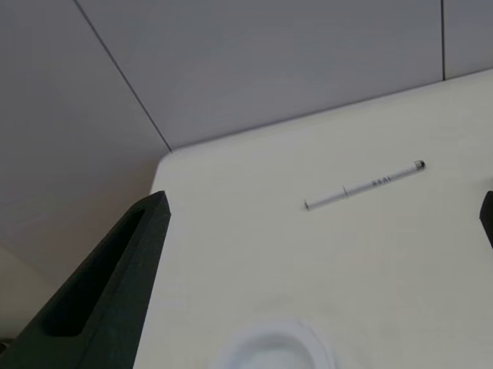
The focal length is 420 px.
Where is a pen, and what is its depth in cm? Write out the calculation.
Location: (349, 190)
Edge pixels: (304, 206), (425, 163)
Size in the image = √((425 - 304)² + (206 - 163)²) = 128 px
True size ≈ 14.1 cm
Depth = focal length × true size / size in the image = 420 × 14.1 / 128 = 46.3 cm
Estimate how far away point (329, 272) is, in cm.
40.0
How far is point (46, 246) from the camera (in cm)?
74.2
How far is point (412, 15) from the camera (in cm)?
48.3
